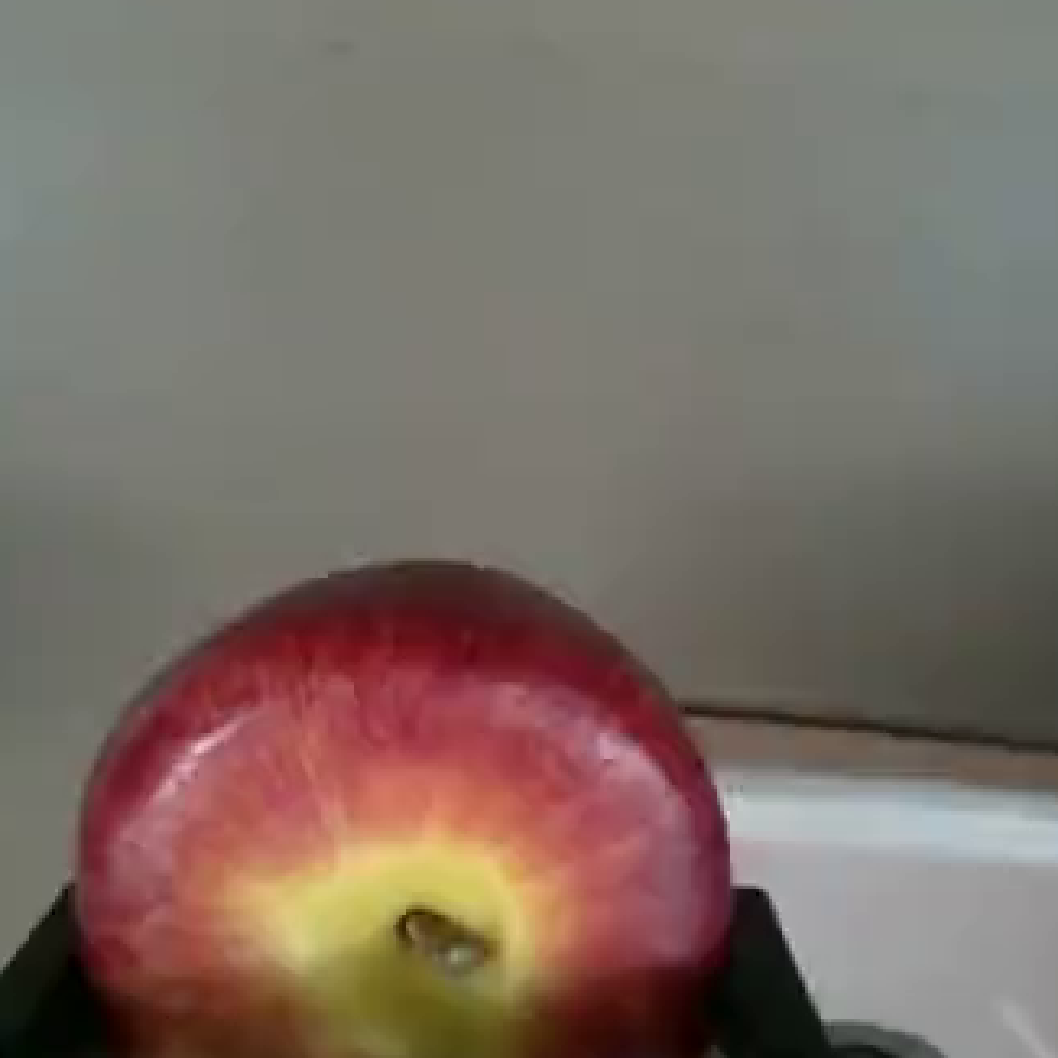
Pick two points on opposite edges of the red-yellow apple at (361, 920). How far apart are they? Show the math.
Physical size ≈ 6.3 cm
Edges: (107, 1003), (715, 805)
Apparent size = sqrt((715 - 107)^2 + (1003 - 805)^2) = 639 px
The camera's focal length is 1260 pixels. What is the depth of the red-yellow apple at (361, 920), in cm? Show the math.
Depth = focal length * physical size / apparent size = 1260 * 6.3 / 639 = 12.4 cm
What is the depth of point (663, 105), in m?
0.420
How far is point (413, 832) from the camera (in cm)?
11.6
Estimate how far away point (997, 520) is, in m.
0.442
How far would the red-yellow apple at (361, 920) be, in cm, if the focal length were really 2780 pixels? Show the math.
Depth = focal length * physical size / apparent size = 2780 * 6.3 / 639 = 27.4 cm
